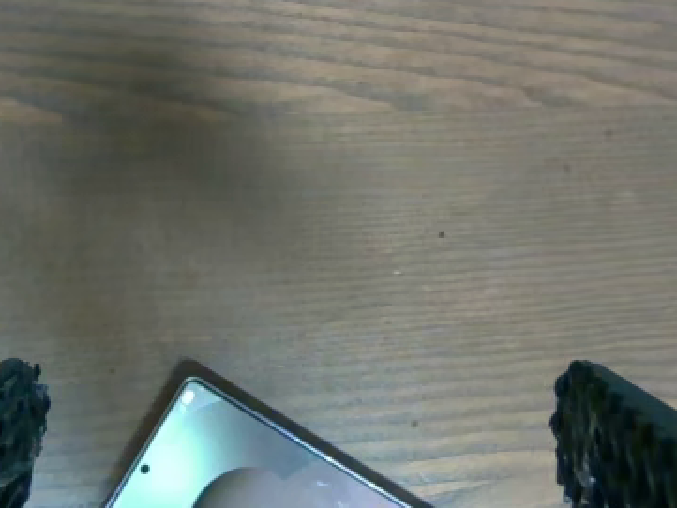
Input: Shift the hand to face the phone at (233, 463): how much over and up or down? Answer in a sentence.
Output: Lining up the fingers on the phone at (233, 463) means moving them 28mm left and 133mm down.
Input: How far ahead, along the approach direction, is the phone at (233, 463) from the gripper fingers? Answer in a sentence.
Output: Along where the gripper points, the separation between its tips and the phone at (233, 463) is 95mm.
